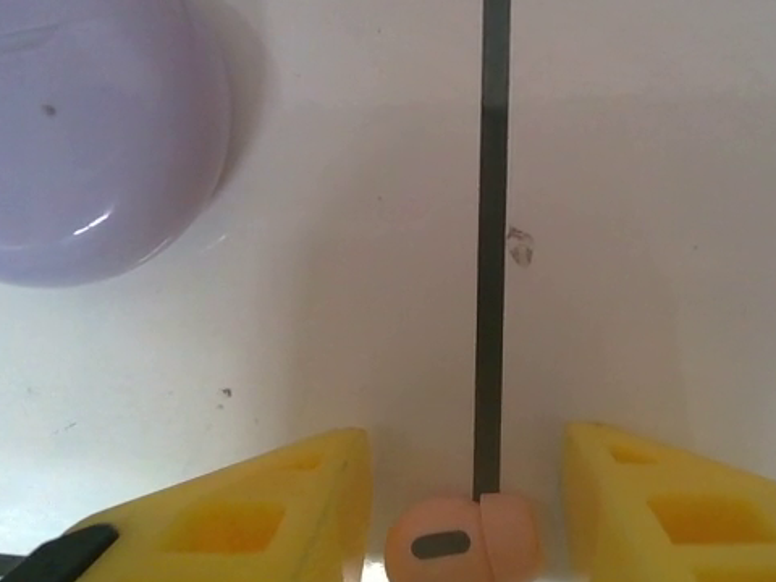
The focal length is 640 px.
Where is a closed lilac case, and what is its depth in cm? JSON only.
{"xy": [71, 104], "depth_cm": 8.1}
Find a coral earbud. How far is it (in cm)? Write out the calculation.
Position in the image: (459, 550)
Edges: (385, 555), (538, 546)
Apparent span = sqrt((538 - 385)^2 + (555 - 546)^2) = 153 px
Real span ≈ 2.1 cm
Depth = focal length * real span / apparent span = 640 * 2.1 / 153 = 8.8 cm
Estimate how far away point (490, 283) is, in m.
0.094
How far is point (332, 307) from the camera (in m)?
0.097
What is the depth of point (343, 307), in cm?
9.6
